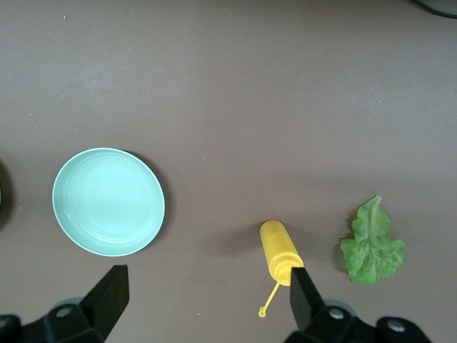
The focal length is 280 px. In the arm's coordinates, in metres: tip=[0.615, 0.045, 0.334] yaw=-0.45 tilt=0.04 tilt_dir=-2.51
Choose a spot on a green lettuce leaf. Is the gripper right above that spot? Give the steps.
Green lettuce leaf: pixel (372, 246)
Where the gripper would land: (226, 177)
Offset right in the image ≈ 0.268 m
Offset up in the image ≈ -0.132 m
Image right, in the arm's axes = (cos(yaw), sin(yaw)) = (cos(-0.45), sin(-0.45)) = (0.900, -0.435)
Image up, in the arm's axes = (-sin(yaw), cos(yaw)) = (0.435, 0.900)
Move = offset right × image right + offset up × image up = 0.268 × (0.900, -0.435) + (-0.132) × (0.435, 0.900) = (0.184, -0.235) m
New position = tip + move = (0.615, 0.045) + (0.184, -0.235) = (0.799, -0.190) m
Length of the move = √(0.184² + (-0.235)²) = 0.298 m
Lined up (within 0.02 m)? 0.298 ≥ 0.02, so no
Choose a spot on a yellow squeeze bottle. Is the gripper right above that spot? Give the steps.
Yellow squeeze bottle: pixel (279, 250)
Where the gripper would land: (226, 177)
Offset right in the image ≈ 0.077 m
Offset up in the image ≈ -0.086 m
Image right, in the arm's axes = (cos(yaw), sin(yaw)) = (cos(-0.45), sin(-0.45)) = (0.900, -0.435)
Image up, in the arm's axes = (-sin(yaw), cos(yaw)) = (0.435, 0.900)
Move = offset right × image right + offset up × image up = 0.077 × (0.900, -0.435) + (-0.086) × (0.435, 0.900) = (0.032, -0.111) m
New position = tip + move = (0.615, 0.045) + (0.032, -0.111) = (0.647, -0.066) m
Length of the move = √(0.032² + (-0.111)²) = 0.116 m
Lined up (within 0.02 m)? 0.116 ≥ 0.02, so no
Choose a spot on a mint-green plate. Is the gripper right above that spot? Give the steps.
Mint-green plate: pixel (108, 201)
Where the gripper would land: (226, 177)
Offset right in the image ≈ -0.216 m
Offset up in the image ≈ -0.042 m
Image right, in the arm's axes = (cos(yaw), sin(yaw)) = (cos(-0.45), sin(-0.45)) = (0.900, -0.435)
Image up, in the arm's axes = (-sin(yaw), cos(yaw)) = (0.435, 0.900)
Move = offset right × image right + offset up × image up = -0.216 × (0.900, -0.435) + (-0.042) × (0.435, 0.900) = (-0.213, 0.056) m
New position = tip + move = (0.615, 0.045) + (-0.213, 0.056) = (0.402, 0.101) m
Length of the move = √((-0.213)² + 0.056²) = 0.220 m
Lined up (within 0.02 m)? 0.220 ≥ 0.02, so no
